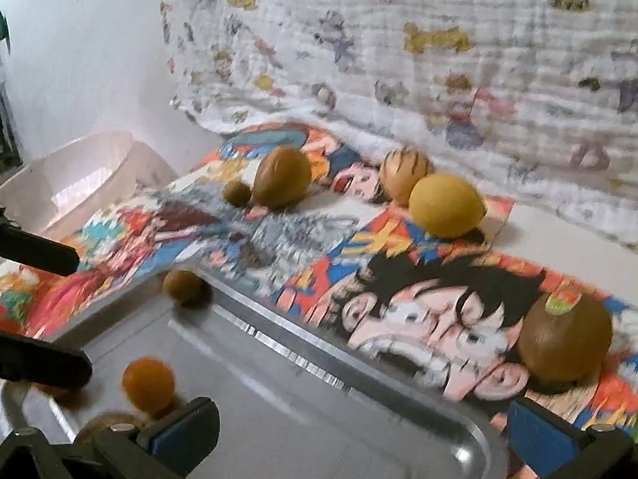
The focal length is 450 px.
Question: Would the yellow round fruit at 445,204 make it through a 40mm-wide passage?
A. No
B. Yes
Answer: A. No

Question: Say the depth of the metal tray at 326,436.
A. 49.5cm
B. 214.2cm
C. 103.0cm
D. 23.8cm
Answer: D. 23.8cm

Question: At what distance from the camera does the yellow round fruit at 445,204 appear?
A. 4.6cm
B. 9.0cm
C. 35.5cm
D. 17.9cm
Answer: C. 35.5cm

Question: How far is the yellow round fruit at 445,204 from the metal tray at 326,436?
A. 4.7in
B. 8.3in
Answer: B. 8.3in

